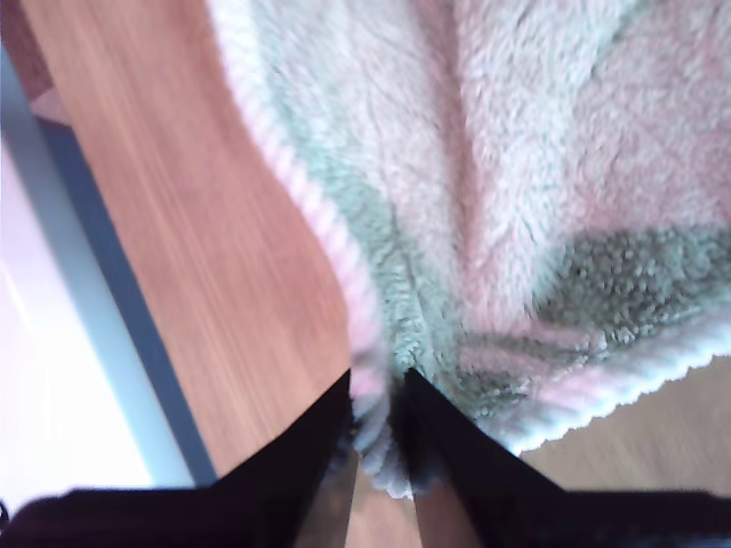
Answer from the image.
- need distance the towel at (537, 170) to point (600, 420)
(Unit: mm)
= 74
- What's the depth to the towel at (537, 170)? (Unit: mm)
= 147
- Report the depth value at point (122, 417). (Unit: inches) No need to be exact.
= 8
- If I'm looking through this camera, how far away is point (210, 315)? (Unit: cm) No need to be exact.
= 18
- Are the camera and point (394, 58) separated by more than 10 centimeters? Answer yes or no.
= Yes
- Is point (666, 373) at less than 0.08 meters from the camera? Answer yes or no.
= No
